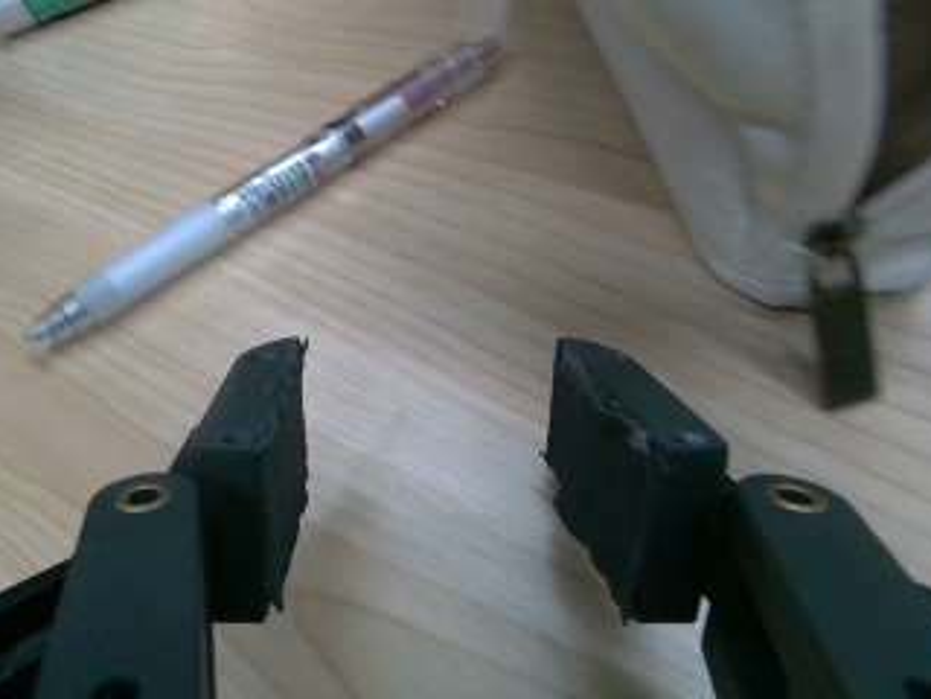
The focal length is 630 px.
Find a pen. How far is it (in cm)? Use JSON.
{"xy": [277, 184], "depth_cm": 16.1}
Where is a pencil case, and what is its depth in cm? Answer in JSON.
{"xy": [813, 103], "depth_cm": 8.2}
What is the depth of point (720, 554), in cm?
6.8
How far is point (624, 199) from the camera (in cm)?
14.7
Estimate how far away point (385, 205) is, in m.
0.16
